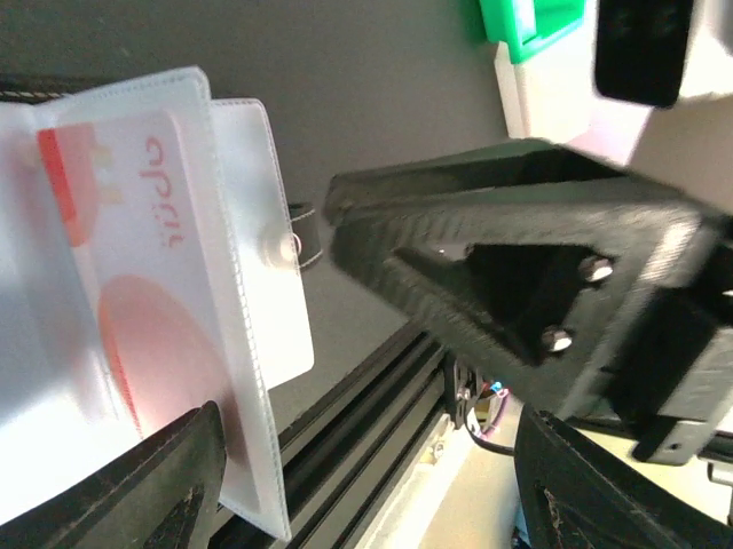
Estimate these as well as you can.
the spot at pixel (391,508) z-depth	281 millimeters
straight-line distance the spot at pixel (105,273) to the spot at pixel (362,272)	60 millimeters
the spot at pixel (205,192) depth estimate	79 millimeters
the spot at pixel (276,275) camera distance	161 millimeters
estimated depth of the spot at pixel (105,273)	103 millimeters
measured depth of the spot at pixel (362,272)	115 millimeters
